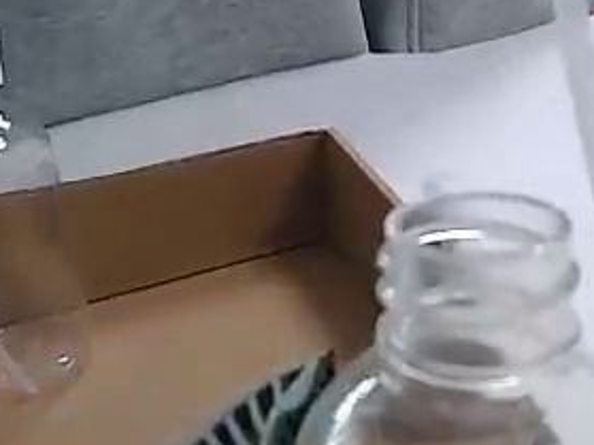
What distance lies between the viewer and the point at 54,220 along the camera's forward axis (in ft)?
1.16

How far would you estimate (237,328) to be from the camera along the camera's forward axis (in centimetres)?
38.1

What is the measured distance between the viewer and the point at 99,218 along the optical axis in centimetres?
37.8

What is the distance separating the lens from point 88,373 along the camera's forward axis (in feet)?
1.21

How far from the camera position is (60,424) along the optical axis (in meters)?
0.35

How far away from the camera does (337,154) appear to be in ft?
1.26

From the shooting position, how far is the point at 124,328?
388mm
